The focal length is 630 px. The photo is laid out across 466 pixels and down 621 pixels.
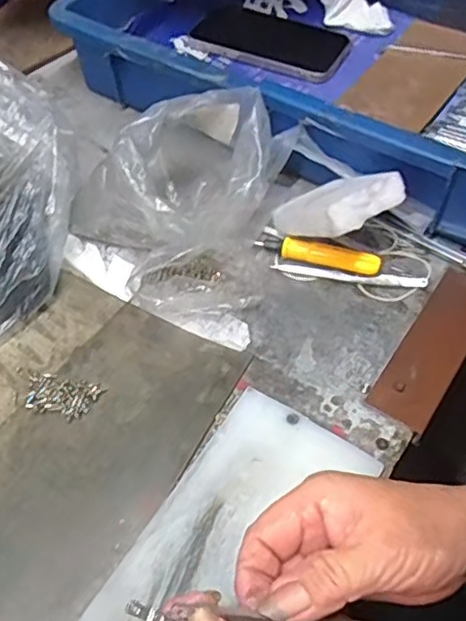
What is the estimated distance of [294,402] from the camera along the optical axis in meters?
0.39

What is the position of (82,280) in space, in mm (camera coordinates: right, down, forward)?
(-109, -20, 448)

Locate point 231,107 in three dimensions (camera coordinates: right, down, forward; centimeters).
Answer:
(-0.2, -14.1, 45.3)

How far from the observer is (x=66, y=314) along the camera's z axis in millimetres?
431

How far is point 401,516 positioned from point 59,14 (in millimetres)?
471

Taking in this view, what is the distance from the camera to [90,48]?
1.751ft

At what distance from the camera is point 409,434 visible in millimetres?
377

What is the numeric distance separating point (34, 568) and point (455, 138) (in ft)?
1.47

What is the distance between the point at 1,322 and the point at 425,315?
28.5 cm

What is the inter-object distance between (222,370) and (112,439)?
8.4 cm

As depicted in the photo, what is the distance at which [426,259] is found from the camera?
1.524ft

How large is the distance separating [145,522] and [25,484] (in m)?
0.08

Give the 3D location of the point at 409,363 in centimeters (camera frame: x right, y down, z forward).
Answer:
(11.2, 3.5, 40.7)

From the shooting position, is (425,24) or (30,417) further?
(425,24)

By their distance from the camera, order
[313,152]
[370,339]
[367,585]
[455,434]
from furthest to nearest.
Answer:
1. [455,434]
2. [313,152]
3. [370,339]
4. [367,585]

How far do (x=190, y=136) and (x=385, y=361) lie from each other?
0.744 feet

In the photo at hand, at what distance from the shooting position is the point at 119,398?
39.1 centimetres

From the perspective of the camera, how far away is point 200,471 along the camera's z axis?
1.160 ft

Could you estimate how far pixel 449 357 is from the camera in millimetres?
412

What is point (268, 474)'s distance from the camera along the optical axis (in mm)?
351

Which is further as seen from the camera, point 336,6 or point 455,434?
point 455,434

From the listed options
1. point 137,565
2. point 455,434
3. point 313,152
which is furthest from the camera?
point 455,434

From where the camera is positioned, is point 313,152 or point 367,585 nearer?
point 367,585
